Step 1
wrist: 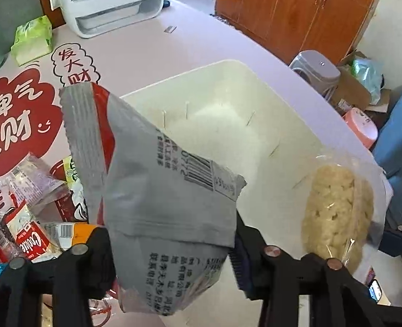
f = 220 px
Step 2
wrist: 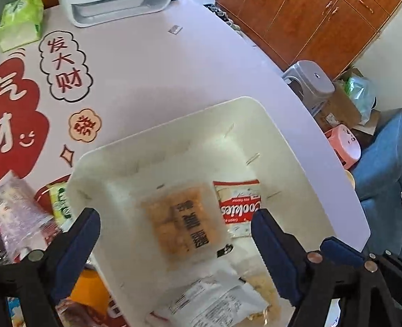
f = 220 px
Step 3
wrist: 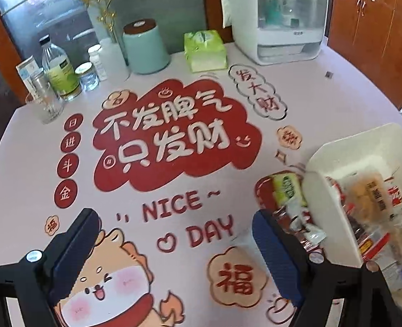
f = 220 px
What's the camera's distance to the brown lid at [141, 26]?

It's about 0.459 metres away.

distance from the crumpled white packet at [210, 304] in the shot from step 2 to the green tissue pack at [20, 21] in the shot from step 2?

They're about 0.551 metres apart.

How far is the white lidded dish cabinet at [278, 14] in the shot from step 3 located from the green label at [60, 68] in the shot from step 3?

~0.571 metres

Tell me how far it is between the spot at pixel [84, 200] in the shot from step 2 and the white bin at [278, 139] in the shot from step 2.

About 0.240 metres.

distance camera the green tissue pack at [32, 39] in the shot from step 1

Approximately 0.328 metres.

